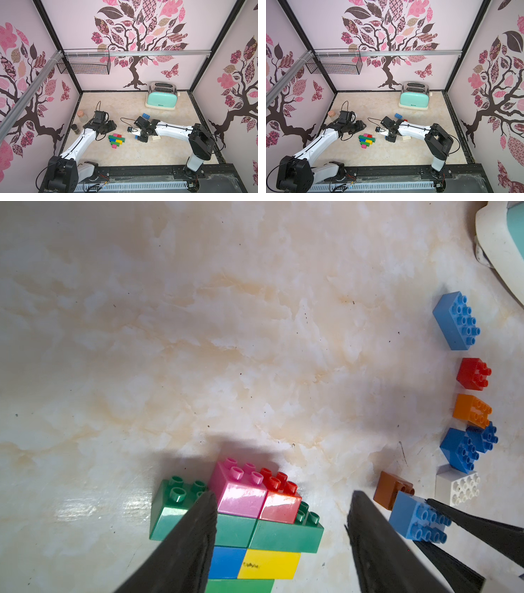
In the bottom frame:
How far do the fingertips need to slide left or right to match up with the orange brick located at [471, 410]? Reply in plain English.
Answer:
Roughly 0.251 meters to the right for the orange brick located at [471, 410].
How far do the fingertips need to slide left or right to match up with the brown brick located at [391, 489]? Reply in plain English.
Answer:
For the brown brick located at [391, 489]: 0.119 meters to the right.
Estimate how much forward motion is left before the fingertips draw even with the orange brick located at [471, 410]. Tell me briefly.
Answer:
0.193 meters from the fingertips.
Quick check: fingertips to the brown brick located at [391, 489], along the approach axis, how far? Tell me briefly.
Answer:
It's 0.109 meters.
